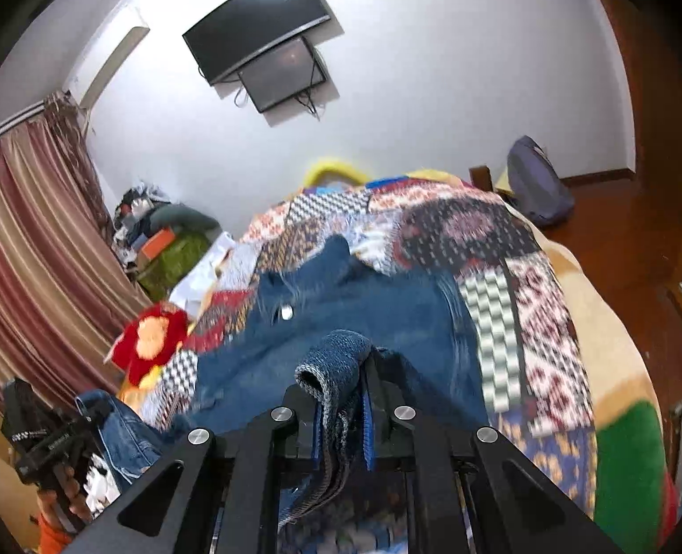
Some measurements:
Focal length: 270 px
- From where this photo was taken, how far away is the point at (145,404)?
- approximately 41.7 cm
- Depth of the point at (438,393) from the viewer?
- approximately 23.4 cm
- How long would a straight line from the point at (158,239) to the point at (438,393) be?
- approximately 170.8 cm
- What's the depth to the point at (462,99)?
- approximately 107.0 cm
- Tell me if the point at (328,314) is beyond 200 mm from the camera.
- yes
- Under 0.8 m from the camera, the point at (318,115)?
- no
